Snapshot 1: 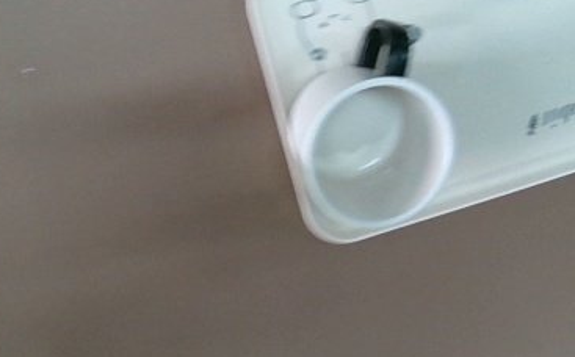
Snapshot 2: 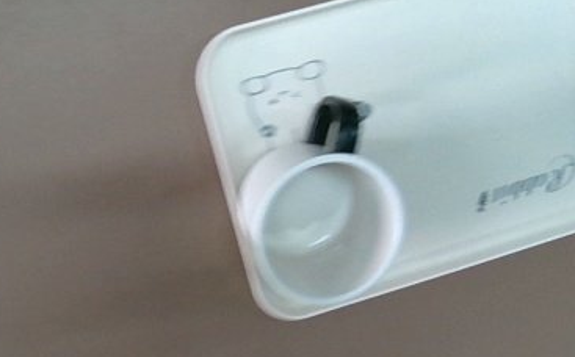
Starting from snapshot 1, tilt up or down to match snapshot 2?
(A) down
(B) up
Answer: (B)
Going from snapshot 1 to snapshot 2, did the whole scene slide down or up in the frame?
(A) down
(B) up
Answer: (A)
